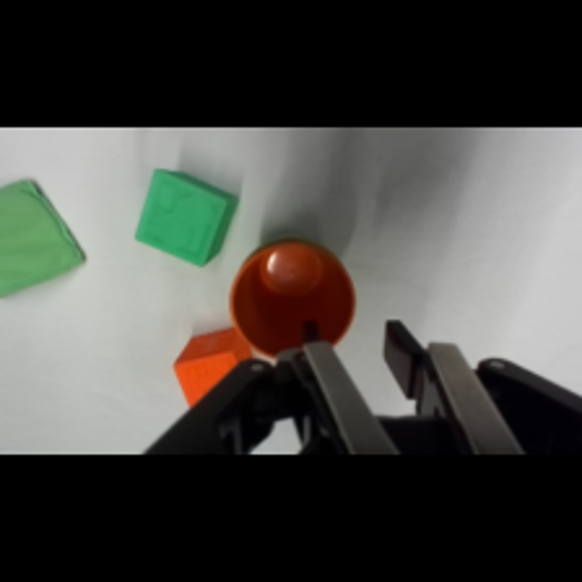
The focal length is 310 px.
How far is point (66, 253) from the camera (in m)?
0.28
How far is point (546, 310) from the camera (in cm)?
30.3
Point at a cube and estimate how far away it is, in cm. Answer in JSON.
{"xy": [206, 359], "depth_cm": 26.9}
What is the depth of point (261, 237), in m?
0.29
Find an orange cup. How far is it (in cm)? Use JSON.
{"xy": [284, 289], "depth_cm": 27.9}
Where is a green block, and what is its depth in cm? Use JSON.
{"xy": [188, 219], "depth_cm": 23.2}
